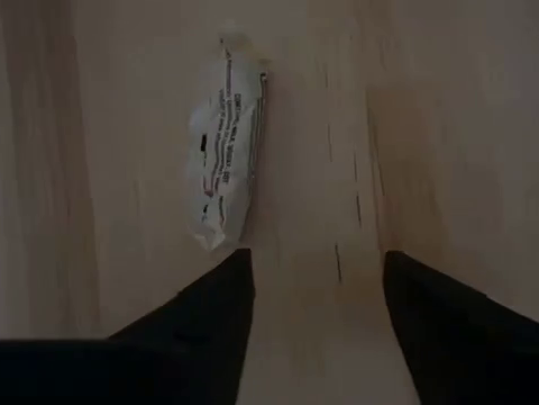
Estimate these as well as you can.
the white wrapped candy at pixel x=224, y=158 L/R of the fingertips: left
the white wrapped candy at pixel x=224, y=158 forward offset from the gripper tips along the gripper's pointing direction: 3 centimeters
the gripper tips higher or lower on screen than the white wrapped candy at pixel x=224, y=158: lower
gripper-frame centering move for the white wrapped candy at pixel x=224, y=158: left by 3 centimeters; up by 3 centimeters
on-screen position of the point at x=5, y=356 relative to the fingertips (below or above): below
